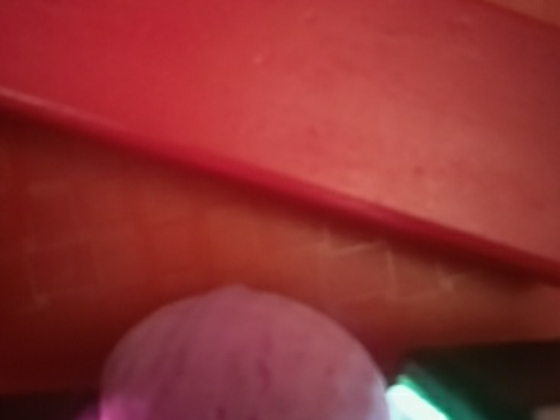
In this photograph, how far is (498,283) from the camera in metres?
0.076

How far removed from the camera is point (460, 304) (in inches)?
2.94

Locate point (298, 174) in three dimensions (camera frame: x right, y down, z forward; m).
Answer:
(0.002, -0.004, 0.056)

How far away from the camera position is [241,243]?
0.233 feet

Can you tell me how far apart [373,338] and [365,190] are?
0.026 meters

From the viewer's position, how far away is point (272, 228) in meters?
0.072

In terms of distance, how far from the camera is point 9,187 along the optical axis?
67 millimetres

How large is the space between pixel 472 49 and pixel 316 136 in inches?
0.83

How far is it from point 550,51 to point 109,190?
0.192 feet

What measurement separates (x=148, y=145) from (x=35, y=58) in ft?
0.052

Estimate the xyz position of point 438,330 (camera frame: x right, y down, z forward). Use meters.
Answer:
(0.024, 0.018, 0.074)

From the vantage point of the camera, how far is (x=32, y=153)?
0.223 ft

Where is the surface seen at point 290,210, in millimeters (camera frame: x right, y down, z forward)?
(2, 0, 72)

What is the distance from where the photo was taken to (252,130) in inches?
2.22

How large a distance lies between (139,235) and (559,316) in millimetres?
64

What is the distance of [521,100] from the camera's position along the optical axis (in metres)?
0.060

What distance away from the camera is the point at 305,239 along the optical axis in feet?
0.237

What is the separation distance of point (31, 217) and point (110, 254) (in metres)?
0.012
